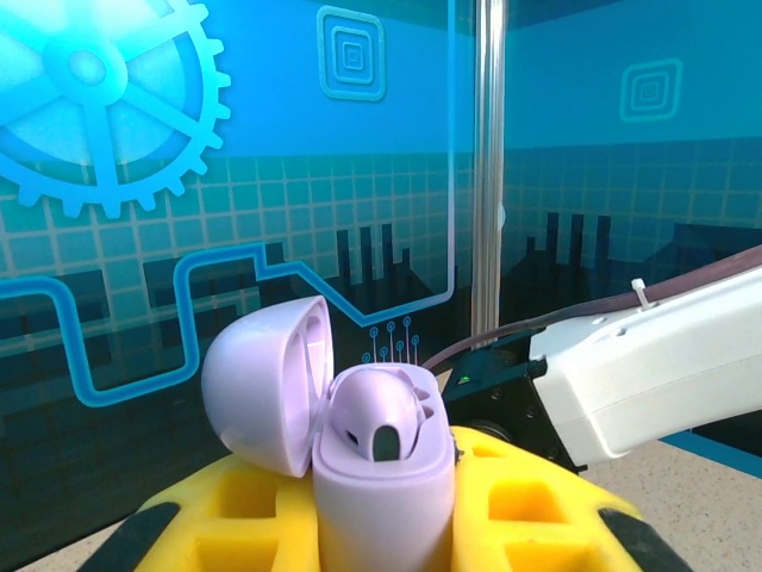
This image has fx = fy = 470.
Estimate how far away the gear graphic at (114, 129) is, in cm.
47.0
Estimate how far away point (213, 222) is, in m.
0.56
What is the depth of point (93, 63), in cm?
45.3
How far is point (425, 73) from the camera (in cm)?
73.5
